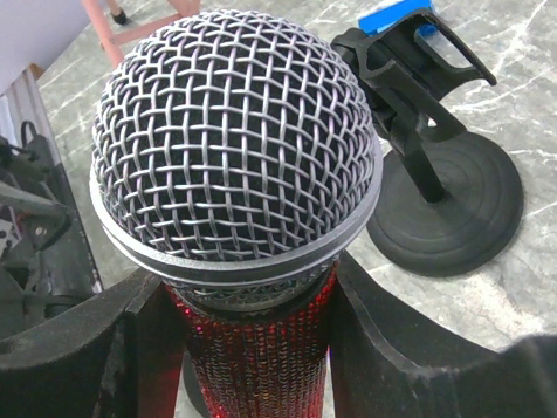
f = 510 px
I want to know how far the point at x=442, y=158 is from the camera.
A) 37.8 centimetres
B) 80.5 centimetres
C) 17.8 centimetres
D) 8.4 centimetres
A)
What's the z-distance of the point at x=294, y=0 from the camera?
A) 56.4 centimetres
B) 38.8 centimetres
A)
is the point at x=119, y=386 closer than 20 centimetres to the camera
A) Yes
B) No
A)
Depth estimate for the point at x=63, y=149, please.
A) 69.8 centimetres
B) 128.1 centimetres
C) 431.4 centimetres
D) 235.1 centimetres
A)
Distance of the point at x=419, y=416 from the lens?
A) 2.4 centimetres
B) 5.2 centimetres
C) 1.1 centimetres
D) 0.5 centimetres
B)
